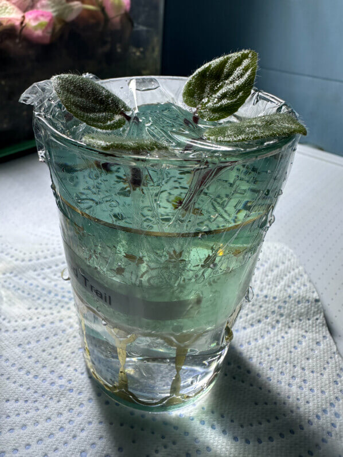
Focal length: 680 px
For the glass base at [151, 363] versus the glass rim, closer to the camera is the glass rim.
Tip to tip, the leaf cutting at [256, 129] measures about 2.9 cm.
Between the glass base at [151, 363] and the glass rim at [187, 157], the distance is 8.2 cm.
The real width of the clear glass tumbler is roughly 6.2 cm.
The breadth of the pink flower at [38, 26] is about 1.9 cm.
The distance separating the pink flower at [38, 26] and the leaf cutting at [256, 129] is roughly 24.8 cm.
